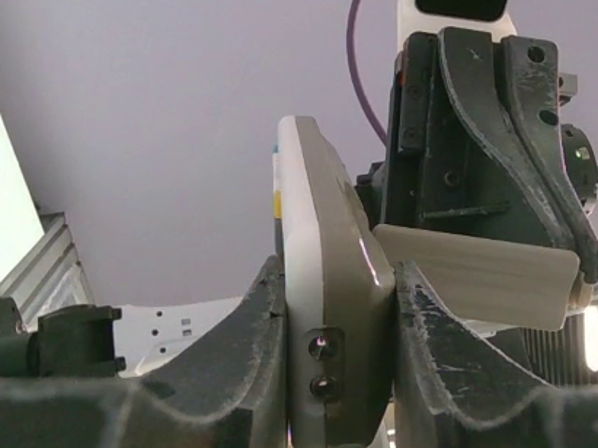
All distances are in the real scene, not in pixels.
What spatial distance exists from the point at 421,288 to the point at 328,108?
764 mm

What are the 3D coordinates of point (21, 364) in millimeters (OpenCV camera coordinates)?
(-257, 130, 615)

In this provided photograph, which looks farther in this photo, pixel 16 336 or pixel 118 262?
pixel 118 262

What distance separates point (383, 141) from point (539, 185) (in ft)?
2.310

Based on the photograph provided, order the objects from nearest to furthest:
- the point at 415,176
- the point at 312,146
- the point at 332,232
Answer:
the point at 332,232, the point at 312,146, the point at 415,176

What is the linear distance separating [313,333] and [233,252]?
33.10 inches

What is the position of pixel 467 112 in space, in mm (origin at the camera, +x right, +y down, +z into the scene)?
(61, -40, 219)

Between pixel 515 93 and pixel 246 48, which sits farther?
pixel 246 48

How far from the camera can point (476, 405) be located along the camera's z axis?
71mm

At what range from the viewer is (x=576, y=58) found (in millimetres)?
846

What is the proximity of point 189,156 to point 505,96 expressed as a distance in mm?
695

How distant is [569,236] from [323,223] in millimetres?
89

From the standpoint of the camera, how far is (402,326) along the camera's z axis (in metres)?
0.103

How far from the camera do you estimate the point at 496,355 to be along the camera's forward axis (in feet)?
0.289

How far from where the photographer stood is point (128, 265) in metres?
0.947

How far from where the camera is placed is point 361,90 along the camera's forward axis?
2.804ft

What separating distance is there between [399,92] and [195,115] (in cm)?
63.9

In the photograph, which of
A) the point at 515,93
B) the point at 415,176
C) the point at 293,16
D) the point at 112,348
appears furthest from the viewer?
the point at 293,16

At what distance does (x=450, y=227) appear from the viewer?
0.228 m

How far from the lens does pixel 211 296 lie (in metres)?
0.972

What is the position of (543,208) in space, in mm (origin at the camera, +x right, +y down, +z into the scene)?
(71, -4, 177)

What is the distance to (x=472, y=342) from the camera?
0.094 metres

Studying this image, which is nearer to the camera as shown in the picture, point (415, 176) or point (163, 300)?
point (415, 176)
